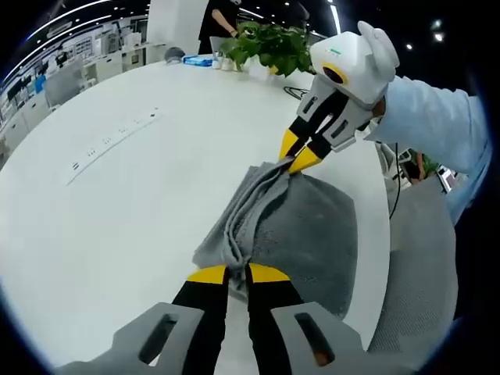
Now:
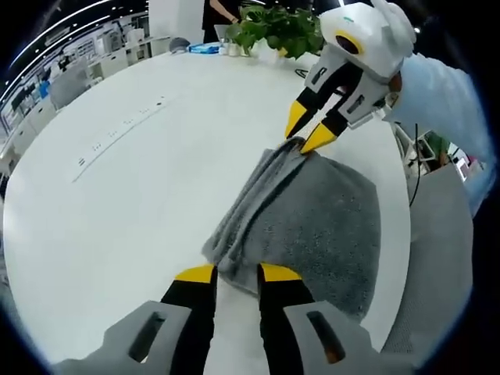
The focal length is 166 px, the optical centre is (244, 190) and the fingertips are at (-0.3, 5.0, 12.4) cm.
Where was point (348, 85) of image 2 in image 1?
[335, 112]
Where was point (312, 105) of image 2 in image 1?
[303, 133]
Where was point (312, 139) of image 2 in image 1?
[297, 161]
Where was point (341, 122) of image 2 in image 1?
[325, 145]
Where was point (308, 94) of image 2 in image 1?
[300, 123]
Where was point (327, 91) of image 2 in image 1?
[317, 120]
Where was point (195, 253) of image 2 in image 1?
[186, 260]
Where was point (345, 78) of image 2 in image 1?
[333, 106]
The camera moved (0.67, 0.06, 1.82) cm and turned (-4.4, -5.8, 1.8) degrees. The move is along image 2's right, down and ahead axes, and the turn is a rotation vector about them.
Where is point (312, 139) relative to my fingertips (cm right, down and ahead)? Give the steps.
In image 1: (297, 161)
Lens distortion: small
Without the rotation = (297, 161) rotated by (4.4, 5.8, -1.8) degrees = (316, 144)
Parallax in y = 144 − 139 = 5 px, too small to triangulate
Depth by eye ≈ 16.8 cm
Right of the camera ≈ 7.6 cm
Down from the camera ≈ -5.7 cm
Offset = (right, down, depth) − fingertips = (7.6, -5.7, 16.8) − (-0.3, 5.0, 12.4) = (7.9, -10.7, 4.4) cm
Between the fingers? no
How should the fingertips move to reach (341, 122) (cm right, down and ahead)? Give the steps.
In image 1: (325, 145)
Lens distortion: too large to triangulate
Depth by eye ≈ 14.0 cm
Right of the camera ≈ 10.1 cm
Down from the camera ≈ -7.1 cm
Offset = (right, down, depth) − fingertips = (10.1, -7.1, 14.0) − (-0.3, 5.0, 12.4) = (10.4, -12.1, 1.6) cm
Between the fingers? no
